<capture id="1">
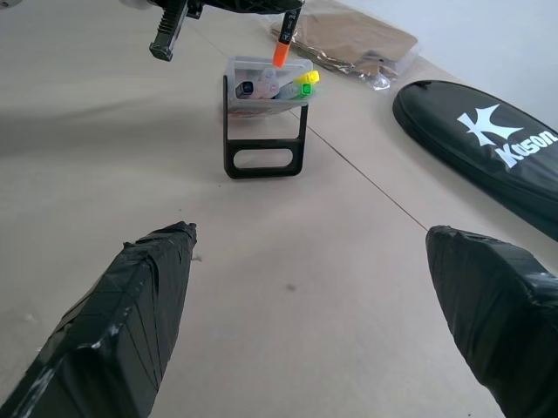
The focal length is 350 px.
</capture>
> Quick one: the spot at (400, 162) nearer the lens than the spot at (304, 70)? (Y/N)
N.
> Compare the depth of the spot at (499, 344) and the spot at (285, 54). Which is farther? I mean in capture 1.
spot at (285, 54)
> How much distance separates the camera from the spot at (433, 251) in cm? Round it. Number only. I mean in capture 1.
10
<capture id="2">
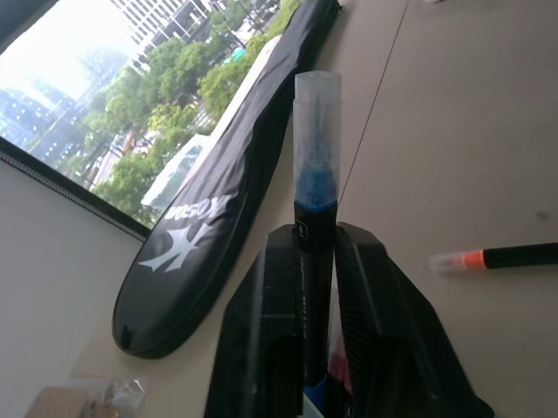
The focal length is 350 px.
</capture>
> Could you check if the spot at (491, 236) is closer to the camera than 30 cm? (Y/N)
Y.
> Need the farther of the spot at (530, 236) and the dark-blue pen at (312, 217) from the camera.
spot at (530, 236)
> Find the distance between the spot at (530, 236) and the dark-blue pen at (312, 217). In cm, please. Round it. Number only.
16
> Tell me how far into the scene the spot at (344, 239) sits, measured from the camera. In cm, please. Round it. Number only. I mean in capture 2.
9
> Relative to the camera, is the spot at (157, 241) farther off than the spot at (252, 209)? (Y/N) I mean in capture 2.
Y.
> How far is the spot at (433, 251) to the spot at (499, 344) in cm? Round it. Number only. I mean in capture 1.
3
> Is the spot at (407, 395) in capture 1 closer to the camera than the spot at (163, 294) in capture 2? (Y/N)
Y.
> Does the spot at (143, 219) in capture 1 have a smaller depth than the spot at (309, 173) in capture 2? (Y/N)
N.
